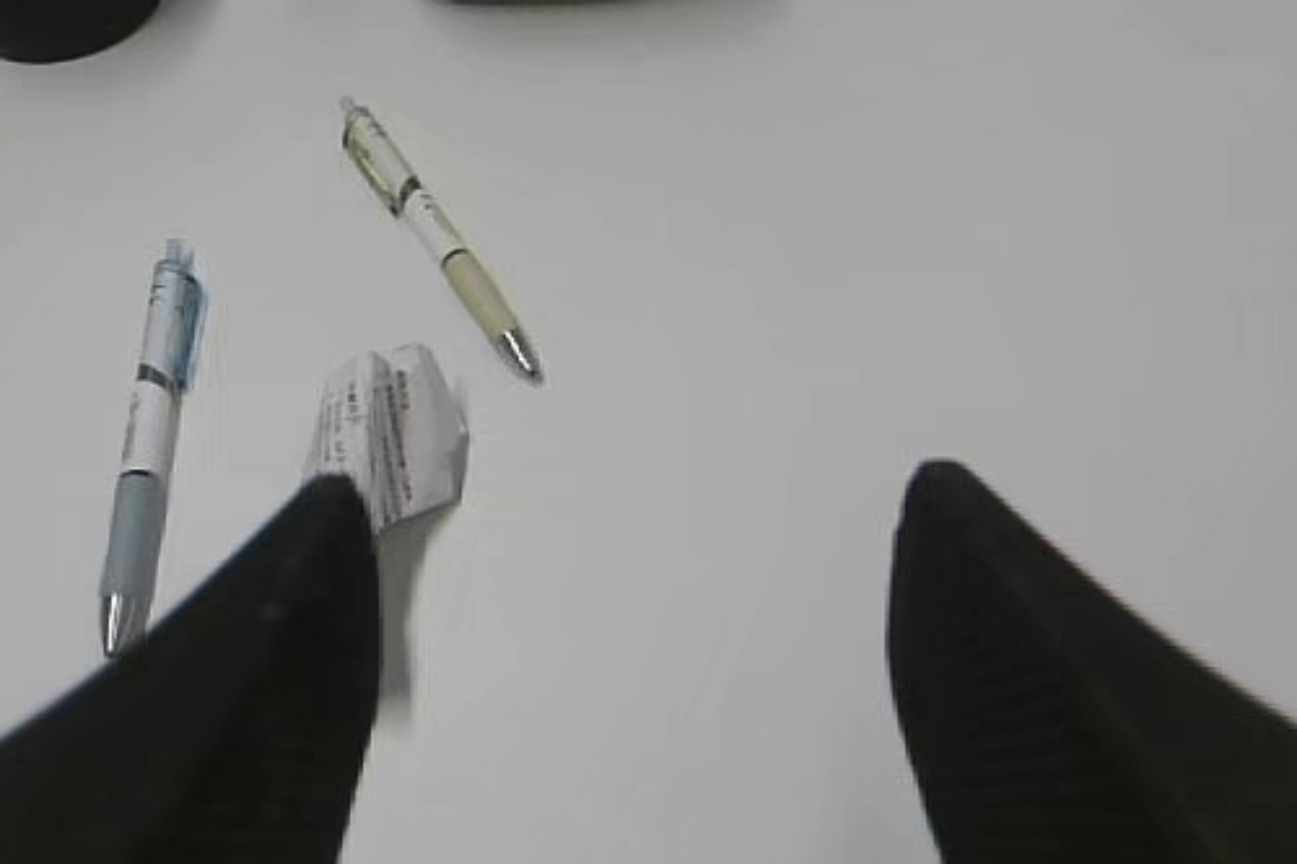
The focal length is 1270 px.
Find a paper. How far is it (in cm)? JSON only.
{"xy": [390, 413], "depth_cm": 36.1}
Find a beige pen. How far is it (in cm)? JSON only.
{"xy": [372, 151], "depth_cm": 45.7}
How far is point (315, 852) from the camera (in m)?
0.101
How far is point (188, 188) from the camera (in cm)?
45.7
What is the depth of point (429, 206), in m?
0.440
